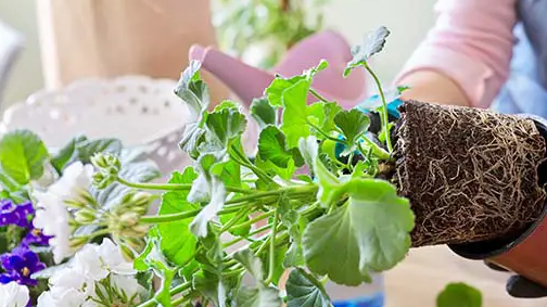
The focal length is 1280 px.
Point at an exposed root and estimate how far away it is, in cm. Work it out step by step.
Position in the image: (468, 173)
Edges: (397, 141), (543, 204)
Size in the image = sqrt((543 - 397)^2 + (204 - 141)^2) = 159 px
True size: about 11.1 cm
Depth = focal length * true size / size in the image = 1280 * 11.1 / 159 = 89.4 cm
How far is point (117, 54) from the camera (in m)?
1.432
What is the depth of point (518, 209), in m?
0.922
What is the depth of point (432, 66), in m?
1.211
